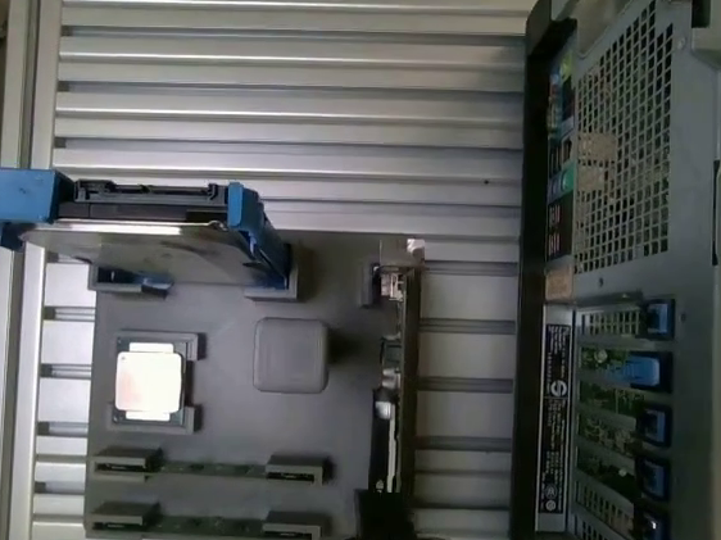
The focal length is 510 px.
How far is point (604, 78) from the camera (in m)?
0.254
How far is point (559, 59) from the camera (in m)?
0.310
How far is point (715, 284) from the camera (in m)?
0.171
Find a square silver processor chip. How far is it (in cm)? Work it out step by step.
Location: (150, 371)
Endpoints: (147, 419), (150, 345)
Size in pixels = sqrt((150 - 147)^2 + (419 - 345)^2) = 74 px
Real size ≈ 4.8 cm
Distance = focal length * real size / size in pixels = 510 * 4.8 / 74 = 33.1 cm
